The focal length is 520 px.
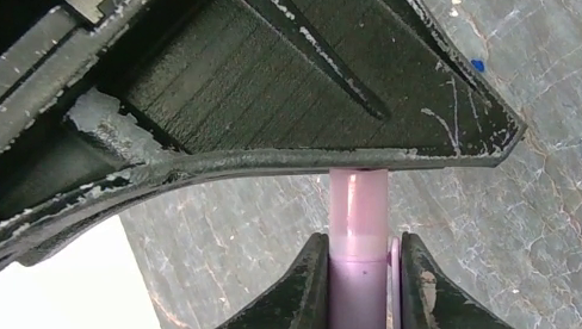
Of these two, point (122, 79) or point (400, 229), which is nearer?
point (122, 79)

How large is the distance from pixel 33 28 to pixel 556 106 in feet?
0.831

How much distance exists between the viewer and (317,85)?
110mm

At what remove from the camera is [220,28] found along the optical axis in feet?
0.350

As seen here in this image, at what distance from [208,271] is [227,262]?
3.6cm

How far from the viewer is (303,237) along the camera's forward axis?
43.1cm

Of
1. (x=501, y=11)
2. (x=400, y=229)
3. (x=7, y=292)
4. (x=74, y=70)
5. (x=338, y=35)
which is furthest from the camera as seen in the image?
(x=7, y=292)

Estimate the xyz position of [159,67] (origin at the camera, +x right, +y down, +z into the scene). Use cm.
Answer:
(-2.5, -1.8, 10.4)

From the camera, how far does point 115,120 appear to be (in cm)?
9.4

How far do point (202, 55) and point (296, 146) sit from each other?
0.084 ft

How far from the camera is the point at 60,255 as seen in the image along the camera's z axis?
24.58 inches

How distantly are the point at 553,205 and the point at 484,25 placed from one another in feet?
0.362

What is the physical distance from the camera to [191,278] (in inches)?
22.45

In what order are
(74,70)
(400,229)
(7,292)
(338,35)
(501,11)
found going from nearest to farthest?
(74,70) → (338,35) → (501,11) → (400,229) → (7,292)

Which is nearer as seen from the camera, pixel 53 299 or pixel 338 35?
pixel 338 35

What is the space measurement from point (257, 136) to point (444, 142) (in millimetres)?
42

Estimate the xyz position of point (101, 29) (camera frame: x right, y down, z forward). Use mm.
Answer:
(-30, -22, 89)

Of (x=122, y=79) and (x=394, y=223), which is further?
(x=394, y=223)

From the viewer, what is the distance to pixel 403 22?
114mm

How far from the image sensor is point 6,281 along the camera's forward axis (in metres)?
0.586

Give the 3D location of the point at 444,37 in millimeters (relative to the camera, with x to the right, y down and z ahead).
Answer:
(35, -29, 113)

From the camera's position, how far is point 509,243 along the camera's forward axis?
0.300 metres

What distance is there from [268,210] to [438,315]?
0.370 metres
